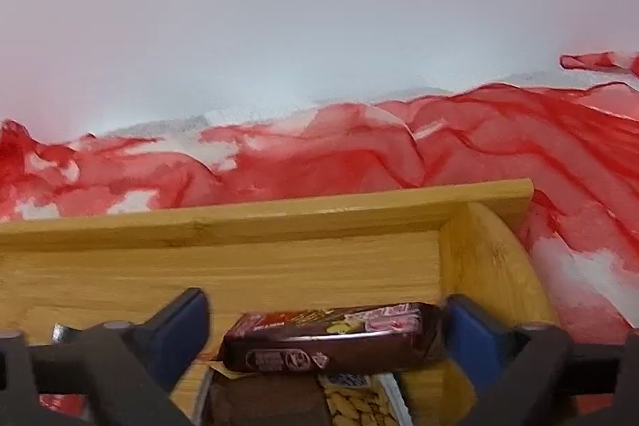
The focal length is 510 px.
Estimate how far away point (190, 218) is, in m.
0.249
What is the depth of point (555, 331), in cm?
9.0
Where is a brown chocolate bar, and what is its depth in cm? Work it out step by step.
Position in the image: (373, 339)
Opposite edges: (327, 309), (331, 373)
Apparent size = sqrt((331 - 327)**2 + (373 - 309)**2) = 64 px
Actual size ~ 2.0 cm
Distance = focal length * actual size / apparent size = 510 * 2.0 / 64 = 15.9 cm
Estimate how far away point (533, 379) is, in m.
0.072
